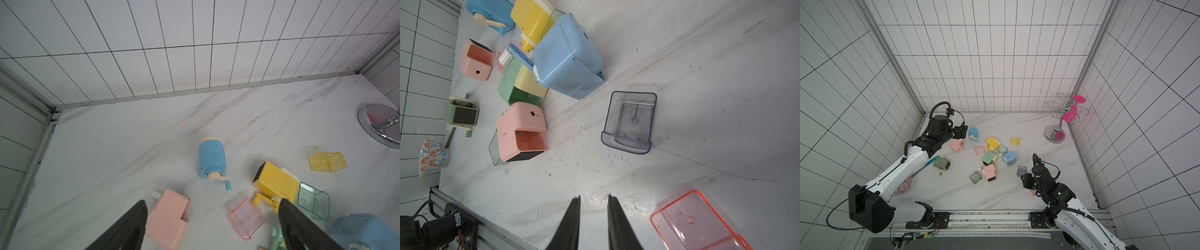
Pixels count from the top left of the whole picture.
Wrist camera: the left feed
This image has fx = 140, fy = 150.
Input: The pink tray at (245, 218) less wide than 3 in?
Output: yes
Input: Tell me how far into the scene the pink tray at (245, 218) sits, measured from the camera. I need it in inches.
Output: 10.7 in
